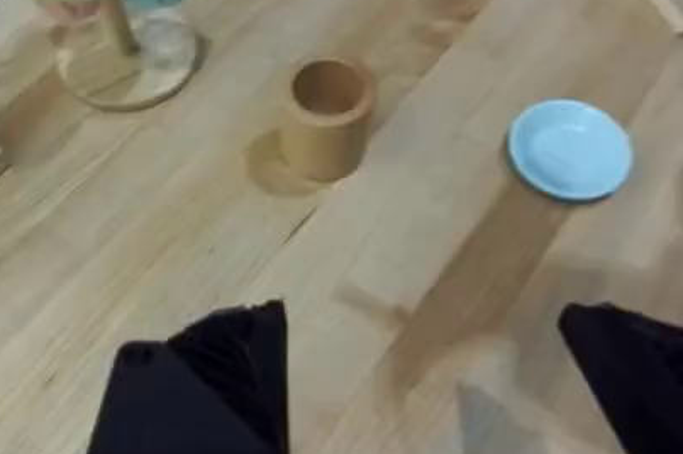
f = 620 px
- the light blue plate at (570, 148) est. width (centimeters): 8.0
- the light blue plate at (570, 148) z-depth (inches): 16.3
